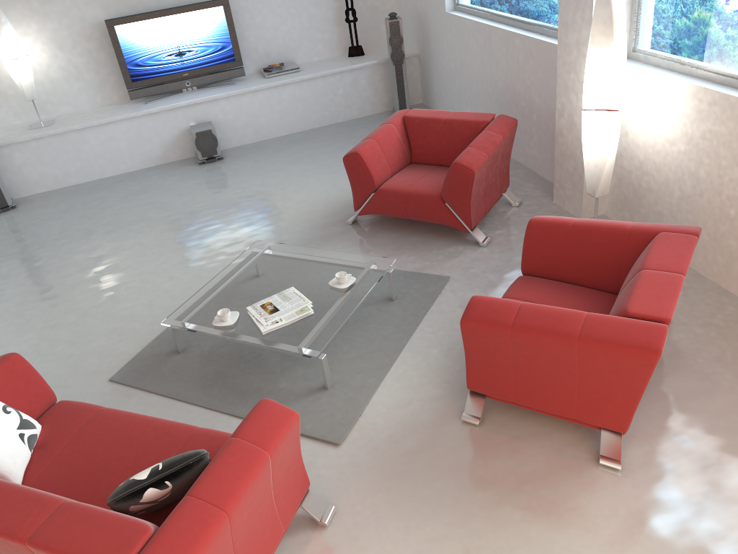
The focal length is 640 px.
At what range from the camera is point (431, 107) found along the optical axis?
25.9 feet

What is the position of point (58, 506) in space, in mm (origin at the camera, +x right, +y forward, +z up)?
(-1122, 2312, -830)

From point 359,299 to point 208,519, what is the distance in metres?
1.96

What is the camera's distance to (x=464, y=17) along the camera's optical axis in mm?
6426

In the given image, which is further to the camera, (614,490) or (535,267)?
(535,267)

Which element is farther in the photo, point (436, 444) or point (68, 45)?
point (68, 45)

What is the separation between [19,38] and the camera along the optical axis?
667 centimetres

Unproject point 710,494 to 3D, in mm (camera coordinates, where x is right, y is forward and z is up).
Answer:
(1520, 2840, -966)

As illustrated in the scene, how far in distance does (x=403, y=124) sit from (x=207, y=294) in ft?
7.76

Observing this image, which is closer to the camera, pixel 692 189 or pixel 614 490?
pixel 614 490

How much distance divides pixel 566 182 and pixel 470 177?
979 millimetres

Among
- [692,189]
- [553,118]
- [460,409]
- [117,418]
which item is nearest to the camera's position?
[117,418]

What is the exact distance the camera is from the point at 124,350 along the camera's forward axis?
14.3 feet

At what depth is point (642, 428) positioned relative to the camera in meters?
3.21

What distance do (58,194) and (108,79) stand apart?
1472mm

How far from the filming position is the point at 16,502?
2.35m

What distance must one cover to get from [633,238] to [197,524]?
2613 mm

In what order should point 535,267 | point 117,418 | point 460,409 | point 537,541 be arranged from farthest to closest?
point 535,267, point 460,409, point 117,418, point 537,541

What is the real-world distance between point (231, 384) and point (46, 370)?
4.53 ft

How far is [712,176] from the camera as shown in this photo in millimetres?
3926

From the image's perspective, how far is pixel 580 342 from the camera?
282cm

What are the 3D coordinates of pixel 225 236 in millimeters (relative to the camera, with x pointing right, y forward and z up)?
(-1267, 5633, 353)

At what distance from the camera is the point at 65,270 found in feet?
18.0
